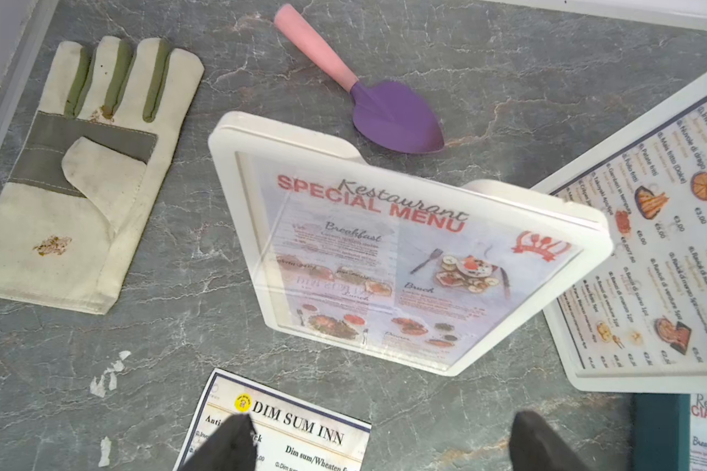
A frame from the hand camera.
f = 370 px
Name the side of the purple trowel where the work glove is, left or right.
left

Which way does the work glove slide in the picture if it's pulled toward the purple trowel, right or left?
right

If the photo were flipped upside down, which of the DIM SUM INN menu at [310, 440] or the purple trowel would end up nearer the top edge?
the DIM SUM INN menu

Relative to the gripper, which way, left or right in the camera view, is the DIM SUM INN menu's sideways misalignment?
left

